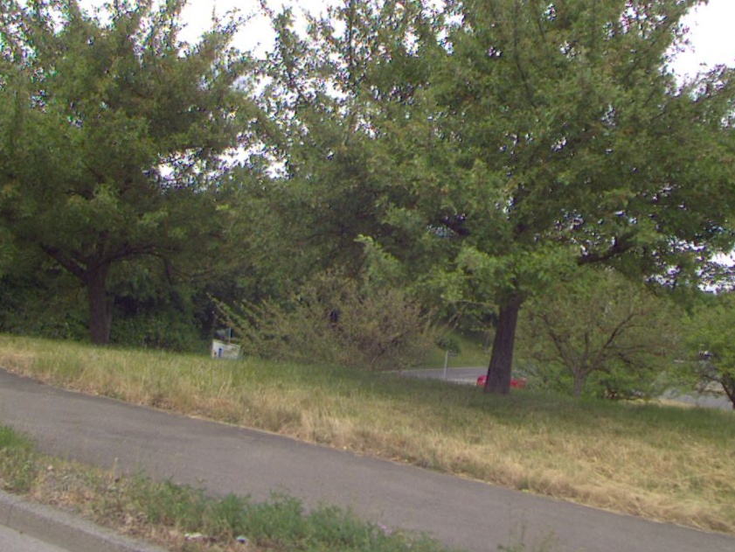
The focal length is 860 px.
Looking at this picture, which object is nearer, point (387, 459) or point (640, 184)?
point (387, 459)

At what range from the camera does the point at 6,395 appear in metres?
8.44

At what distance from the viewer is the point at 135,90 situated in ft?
45.6

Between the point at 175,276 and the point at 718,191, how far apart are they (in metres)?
11.5

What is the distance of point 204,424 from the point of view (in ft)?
27.3

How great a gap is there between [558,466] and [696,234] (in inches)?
197

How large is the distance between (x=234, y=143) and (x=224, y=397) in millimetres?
7550

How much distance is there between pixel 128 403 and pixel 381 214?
3.52 meters

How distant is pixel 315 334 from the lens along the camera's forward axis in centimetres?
2661

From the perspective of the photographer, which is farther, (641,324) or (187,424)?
(641,324)

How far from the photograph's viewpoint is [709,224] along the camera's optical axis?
11874 millimetres

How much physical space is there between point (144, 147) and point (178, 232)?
145 cm

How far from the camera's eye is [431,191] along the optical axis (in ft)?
30.1

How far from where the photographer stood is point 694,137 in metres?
9.53

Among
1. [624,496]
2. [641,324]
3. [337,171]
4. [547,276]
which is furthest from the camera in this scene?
[641,324]

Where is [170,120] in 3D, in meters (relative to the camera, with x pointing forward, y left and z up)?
(14.68, 3.35, 2.54)

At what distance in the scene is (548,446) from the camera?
28.6 feet

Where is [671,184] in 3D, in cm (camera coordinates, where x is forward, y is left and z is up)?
(1121, -388, 113)

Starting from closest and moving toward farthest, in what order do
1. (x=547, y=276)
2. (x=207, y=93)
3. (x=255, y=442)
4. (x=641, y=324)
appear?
(x=255, y=442)
(x=547, y=276)
(x=207, y=93)
(x=641, y=324)

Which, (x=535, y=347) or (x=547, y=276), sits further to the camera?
(x=535, y=347)

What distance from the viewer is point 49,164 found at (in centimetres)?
1331

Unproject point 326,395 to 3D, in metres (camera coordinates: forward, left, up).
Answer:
(10.23, 0.50, -1.38)

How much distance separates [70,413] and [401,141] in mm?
4462
